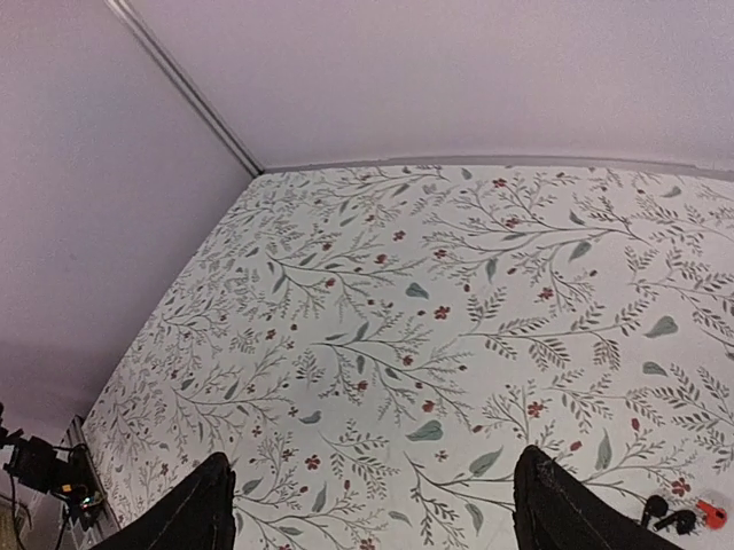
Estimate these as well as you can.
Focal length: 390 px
[request] What's the forward offset of the small black earbud at (656, 507) from the fingertips along the tool axis? Tell me briefly.
[reply] Estimated 36 millimetres.
[request] If I wanted my jaws lined up with the small black earbud at (656, 507), how far would I slide sideways? Tell me briefly.
[reply] Looks like 197 millimetres to the right.
